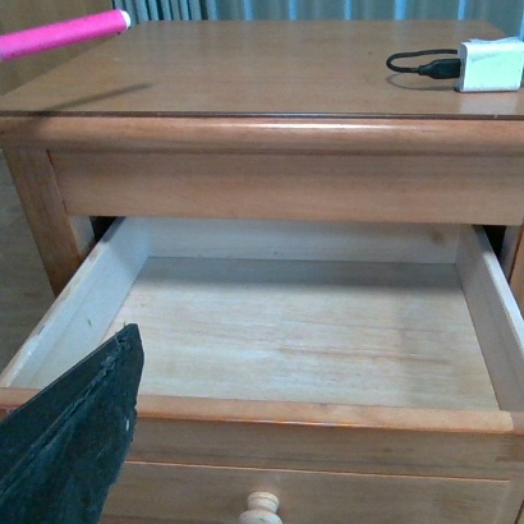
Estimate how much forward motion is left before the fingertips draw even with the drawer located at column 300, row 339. about 0.261 m
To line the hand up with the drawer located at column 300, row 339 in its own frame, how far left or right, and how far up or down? left by 0.009 m, down by 0.242 m
